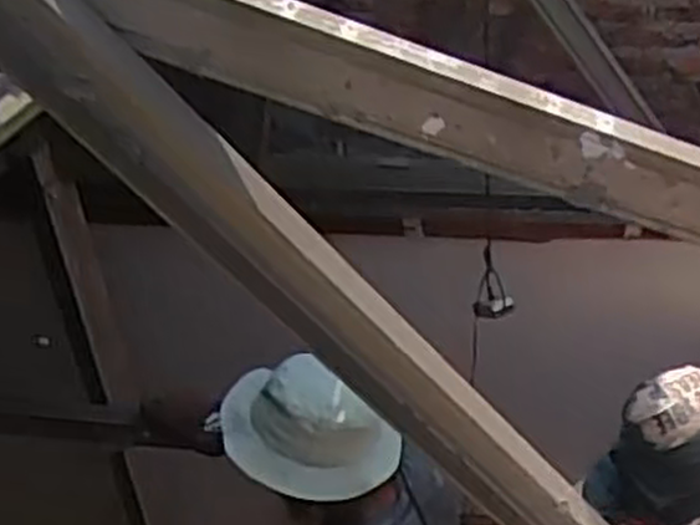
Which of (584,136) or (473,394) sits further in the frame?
(473,394)

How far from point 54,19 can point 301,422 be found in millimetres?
769

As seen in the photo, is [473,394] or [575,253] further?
[575,253]

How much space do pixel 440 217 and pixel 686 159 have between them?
71.26 inches

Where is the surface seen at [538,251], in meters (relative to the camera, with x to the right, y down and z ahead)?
(0.498, -0.028, 2.457)

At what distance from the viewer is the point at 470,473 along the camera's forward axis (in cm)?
102.5

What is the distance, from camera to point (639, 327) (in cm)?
245.0

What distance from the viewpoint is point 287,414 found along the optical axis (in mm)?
1427

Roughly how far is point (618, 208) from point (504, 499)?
0.39 metres

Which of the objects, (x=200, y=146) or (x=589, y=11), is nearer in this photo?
(x=200, y=146)

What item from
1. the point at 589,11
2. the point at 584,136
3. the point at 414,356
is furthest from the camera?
the point at 589,11

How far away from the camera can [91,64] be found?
0.81 metres

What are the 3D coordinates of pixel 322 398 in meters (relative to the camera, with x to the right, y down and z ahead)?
(-0.030, 0.196, 1.417)

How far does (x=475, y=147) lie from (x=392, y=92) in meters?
0.08

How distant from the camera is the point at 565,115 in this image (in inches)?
30.58

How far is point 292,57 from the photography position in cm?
80.2

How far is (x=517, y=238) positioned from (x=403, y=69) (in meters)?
1.81

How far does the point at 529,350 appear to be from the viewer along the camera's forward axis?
7.769 feet

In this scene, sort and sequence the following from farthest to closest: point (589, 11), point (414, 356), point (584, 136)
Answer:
point (589, 11), point (414, 356), point (584, 136)

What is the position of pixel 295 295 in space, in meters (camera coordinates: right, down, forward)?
(-0.043, 0.030, 0.913)

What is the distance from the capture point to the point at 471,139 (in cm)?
80.1

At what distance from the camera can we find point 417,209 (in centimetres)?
250.6

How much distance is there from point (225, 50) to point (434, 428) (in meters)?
0.43
